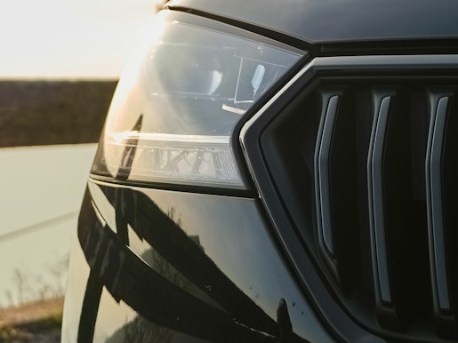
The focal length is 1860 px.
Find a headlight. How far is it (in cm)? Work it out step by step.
Pixel: (188, 104)
Edge pixels: (119, 179), (250, 32)
Span in the image = √((250 - 119)² + (179 - 32)²) = 197 px
Physical span ≈ 20.2 cm
Distance from the camera = focal length × physical span / span in the image = 1860 × 20.2 / 197 = 190.7 cm
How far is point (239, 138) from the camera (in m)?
1.792
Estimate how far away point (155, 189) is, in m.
1.867
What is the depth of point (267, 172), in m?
1.748
